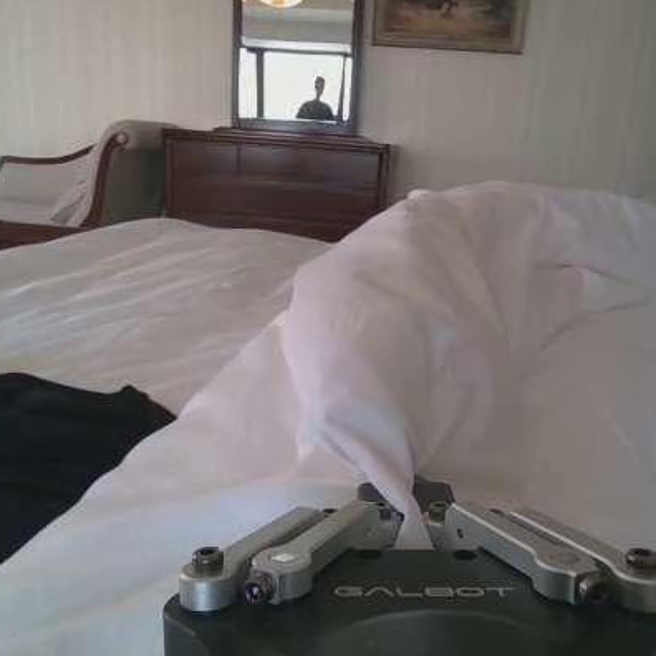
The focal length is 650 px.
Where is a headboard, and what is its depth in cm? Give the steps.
Location: (295, 183)
Edge pixels: (166, 175), (384, 191)
Span in the image = sqrt((384 - 166)^2 + (191 - 175)^2) = 219 px
Physical span: about 110.0 cm
Distance = focal length * physical span / span in the image = 650 * 110.0 / 219 = 326.5 cm
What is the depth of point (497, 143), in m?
3.485
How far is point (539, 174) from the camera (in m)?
3.495
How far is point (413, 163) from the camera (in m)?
3.562
